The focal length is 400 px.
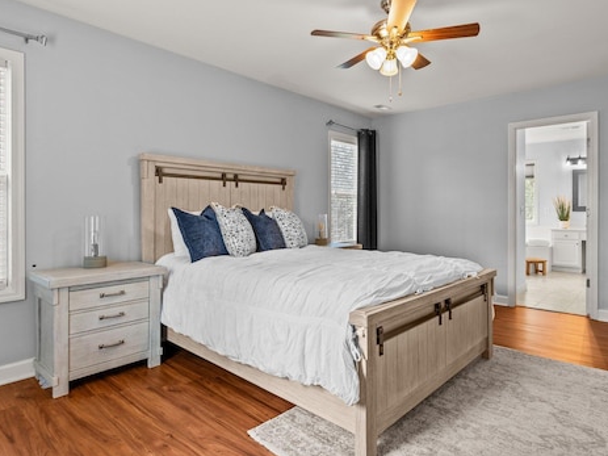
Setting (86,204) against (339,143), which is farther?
(339,143)

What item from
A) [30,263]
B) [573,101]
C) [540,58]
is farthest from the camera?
[573,101]

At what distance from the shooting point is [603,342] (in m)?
3.48

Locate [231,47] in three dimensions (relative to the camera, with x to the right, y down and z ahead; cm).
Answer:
(-63, -158, 349)

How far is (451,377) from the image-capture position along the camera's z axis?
8.42 ft

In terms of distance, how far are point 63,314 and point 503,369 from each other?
117 inches

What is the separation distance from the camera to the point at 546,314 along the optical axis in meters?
4.38

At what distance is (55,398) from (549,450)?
2758 mm

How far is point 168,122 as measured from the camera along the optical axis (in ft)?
11.9

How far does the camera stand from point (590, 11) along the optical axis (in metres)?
2.69

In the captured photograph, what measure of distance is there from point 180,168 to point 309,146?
187 centimetres

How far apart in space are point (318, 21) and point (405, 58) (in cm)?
74

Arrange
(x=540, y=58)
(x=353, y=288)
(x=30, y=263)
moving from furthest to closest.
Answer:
(x=540, y=58), (x=30, y=263), (x=353, y=288)

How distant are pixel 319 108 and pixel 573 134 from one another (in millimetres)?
4952

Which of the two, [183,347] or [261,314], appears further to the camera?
[183,347]

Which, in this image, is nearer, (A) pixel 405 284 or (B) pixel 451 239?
(A) pixel 405 284

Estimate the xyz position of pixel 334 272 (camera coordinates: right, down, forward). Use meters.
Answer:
(0.18, 0.26, 2.39)

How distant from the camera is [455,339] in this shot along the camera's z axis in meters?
2.54

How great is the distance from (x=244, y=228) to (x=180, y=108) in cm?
130

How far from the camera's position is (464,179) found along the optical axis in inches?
203

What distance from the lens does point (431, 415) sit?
2.25 m

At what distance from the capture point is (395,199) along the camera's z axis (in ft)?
19.3

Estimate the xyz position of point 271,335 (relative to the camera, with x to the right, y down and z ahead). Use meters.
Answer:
(-0.17, 0.58, 2.21)
